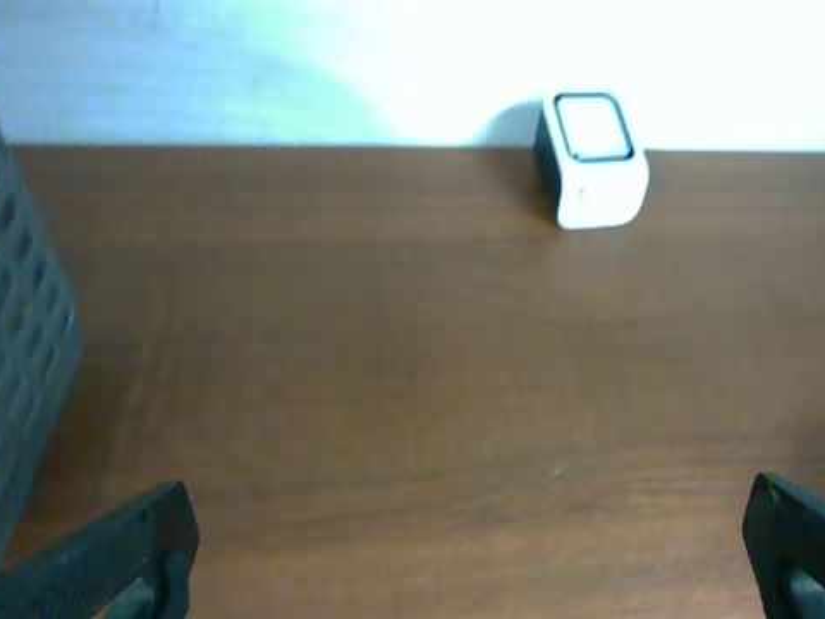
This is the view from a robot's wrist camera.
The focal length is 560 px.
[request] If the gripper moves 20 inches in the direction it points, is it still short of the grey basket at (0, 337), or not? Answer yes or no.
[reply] No.
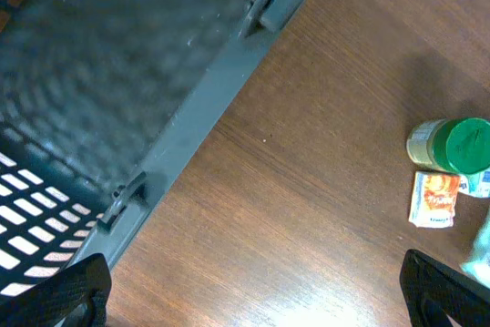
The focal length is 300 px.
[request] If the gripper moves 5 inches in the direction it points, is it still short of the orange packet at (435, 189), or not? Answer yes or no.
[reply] Yes.
